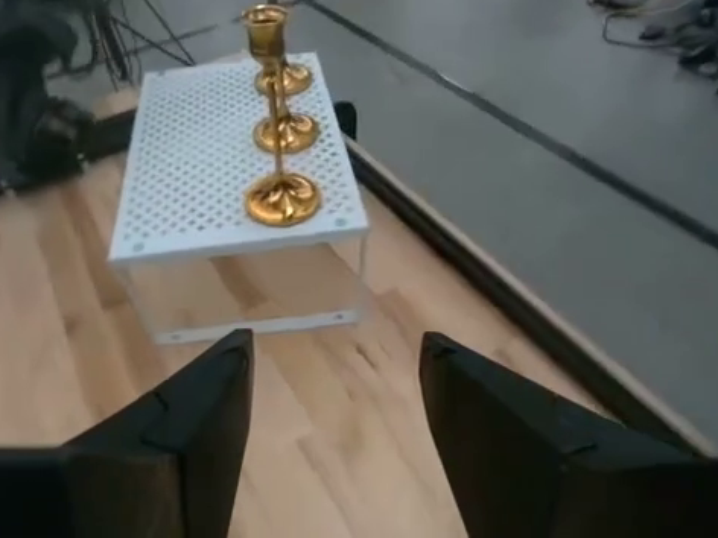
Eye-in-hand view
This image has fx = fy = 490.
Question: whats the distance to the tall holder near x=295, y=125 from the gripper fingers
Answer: 41.8 centimetres

